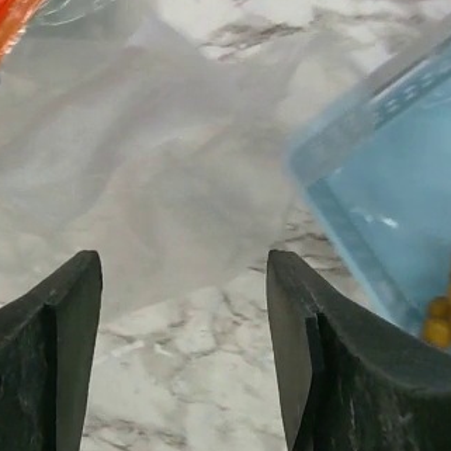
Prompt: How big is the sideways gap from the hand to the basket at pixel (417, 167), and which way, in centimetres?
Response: Right 16.4 cm.

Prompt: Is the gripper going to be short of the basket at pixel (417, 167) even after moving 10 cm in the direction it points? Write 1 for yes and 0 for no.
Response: 1

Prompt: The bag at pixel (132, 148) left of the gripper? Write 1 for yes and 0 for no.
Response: 1

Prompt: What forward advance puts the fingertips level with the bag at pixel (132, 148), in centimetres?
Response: Approximately 26.8 cm.

